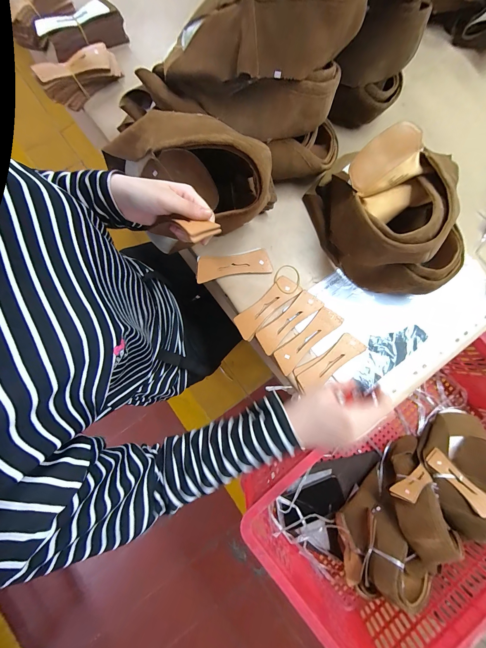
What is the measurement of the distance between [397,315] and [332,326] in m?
0.116

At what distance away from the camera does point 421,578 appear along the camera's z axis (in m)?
0.542

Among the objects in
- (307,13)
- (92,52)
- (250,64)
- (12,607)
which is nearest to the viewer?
(307,13)

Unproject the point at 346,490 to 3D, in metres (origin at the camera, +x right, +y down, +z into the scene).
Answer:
(0.247, 0.395, 0.627)

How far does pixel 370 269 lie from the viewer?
16.87 inches

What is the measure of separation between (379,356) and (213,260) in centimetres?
32.5

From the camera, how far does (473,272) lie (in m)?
0.460

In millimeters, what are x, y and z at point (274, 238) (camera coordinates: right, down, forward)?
(55, -152, 467)

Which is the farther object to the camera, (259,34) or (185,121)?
(185,121)

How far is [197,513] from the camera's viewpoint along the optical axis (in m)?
1.142

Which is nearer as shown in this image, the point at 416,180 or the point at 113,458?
the point at 113,458

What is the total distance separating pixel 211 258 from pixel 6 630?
64.88 inches

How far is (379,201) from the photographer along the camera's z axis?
404 millimetres

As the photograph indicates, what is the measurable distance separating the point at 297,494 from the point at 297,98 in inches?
29.31

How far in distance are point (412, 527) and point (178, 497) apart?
45.8cm

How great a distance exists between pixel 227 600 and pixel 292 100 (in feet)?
5.080

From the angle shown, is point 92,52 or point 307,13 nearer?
point 307,13

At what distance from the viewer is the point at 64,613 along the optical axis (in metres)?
1.045

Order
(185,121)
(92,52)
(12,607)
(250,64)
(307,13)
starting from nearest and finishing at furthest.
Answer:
(307,13)
(250,64)
(185,121)
(92,52)
(12,607)

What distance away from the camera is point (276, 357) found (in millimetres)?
439

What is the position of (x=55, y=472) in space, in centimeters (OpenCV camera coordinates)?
(-14.4, 11.4, 20.3)

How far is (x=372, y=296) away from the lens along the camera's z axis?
0.461 meters

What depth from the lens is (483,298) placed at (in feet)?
1.502
